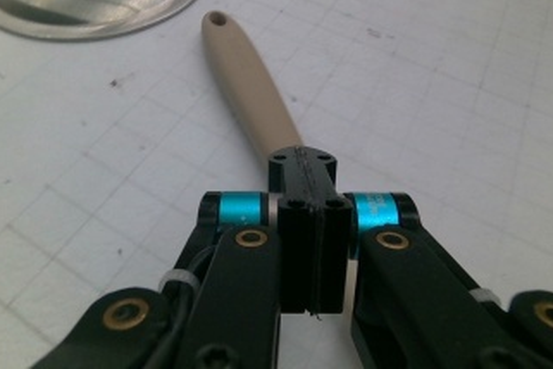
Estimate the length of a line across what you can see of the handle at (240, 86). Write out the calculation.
Real size ≈ 2.3 cm
Edges: (226, 95), (268, 71)
Size in the image = √((268 - 226)² + (95 - 71)²) = 48 px
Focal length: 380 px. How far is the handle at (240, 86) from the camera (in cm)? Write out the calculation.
Distance from the camera = focal length · real size / size in the image = 380 · 2.3 / 48 = 18.2 cm
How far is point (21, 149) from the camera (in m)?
0.16
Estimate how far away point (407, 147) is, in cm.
17.2
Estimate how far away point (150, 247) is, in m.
0.14
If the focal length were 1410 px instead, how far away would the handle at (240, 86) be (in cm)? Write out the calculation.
Distance from the camera = focal length · real size / size in the image = 1410 · 2.3 / 48 = 67.6 cm
